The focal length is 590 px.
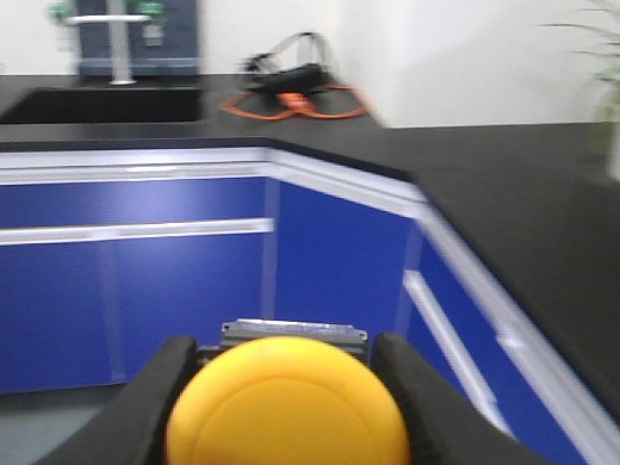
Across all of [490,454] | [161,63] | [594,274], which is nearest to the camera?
[490,454]

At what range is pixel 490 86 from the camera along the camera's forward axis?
1417 mm

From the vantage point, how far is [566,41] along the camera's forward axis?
1384 mm

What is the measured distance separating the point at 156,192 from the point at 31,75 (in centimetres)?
82.5

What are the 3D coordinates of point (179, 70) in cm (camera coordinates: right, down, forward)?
(-42.3, -52.4, 189.8)

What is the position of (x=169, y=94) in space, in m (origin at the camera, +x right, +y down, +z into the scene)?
(-0.404, -0.397, 1.688)

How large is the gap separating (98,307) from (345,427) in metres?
1.51

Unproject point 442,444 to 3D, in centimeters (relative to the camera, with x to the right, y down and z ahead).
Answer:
(1.8, 2.8, 8.0)

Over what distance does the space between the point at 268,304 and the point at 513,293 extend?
0.87 metres

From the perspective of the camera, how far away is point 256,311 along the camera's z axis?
1549 millimetres

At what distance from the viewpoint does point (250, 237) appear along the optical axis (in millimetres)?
1456

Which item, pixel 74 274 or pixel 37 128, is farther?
pixel 74 274

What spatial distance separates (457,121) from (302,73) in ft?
1.51

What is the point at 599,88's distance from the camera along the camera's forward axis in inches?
57.27

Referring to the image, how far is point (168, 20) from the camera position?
181.8cm

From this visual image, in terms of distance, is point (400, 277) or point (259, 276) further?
point (259, 276)

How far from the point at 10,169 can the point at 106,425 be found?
54.36 inches

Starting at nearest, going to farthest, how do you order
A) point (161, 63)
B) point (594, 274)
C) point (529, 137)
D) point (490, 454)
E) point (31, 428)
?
point (490, 454) < point (594, 274) < point (529, 137) < point (31, 428) < point (161, 63)

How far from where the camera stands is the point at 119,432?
8.0 cm

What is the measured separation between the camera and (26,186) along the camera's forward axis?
4.328ft

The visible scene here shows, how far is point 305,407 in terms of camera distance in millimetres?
88

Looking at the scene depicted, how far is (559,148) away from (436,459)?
135.1 cm
